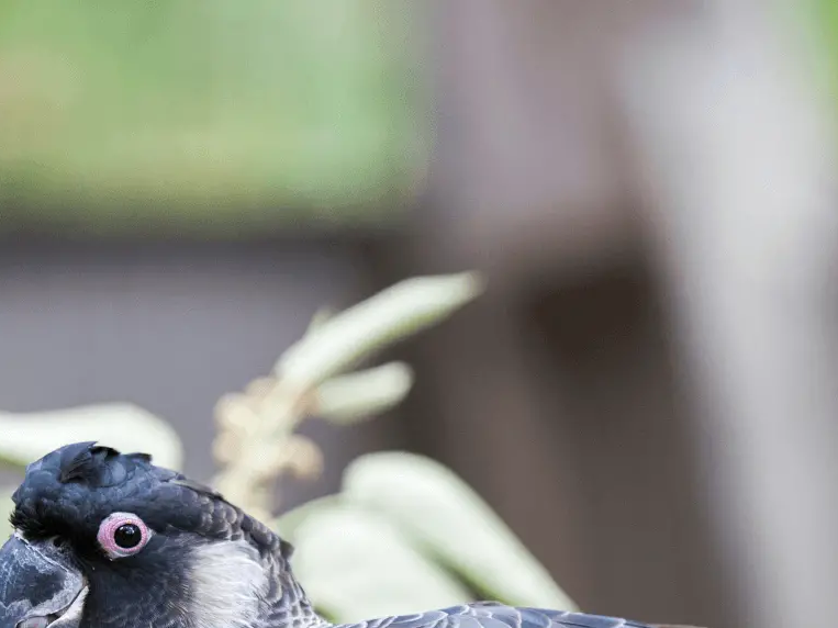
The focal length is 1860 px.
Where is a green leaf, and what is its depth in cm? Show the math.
Position in the image: (450, 527)
Endpoints: (354, 461), (565, 608)
Size in pixels = √((565 - 354)² + (608 - 461)²) = 257 px
Actual size ≈ 11.0 cm
Distance from the camera = focal length × actual size / size in pixels = 1860 × 11.0 / 257 = 79.6 cm
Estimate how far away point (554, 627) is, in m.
0.640
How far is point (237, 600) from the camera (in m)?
0.612
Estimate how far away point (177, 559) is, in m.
0.597
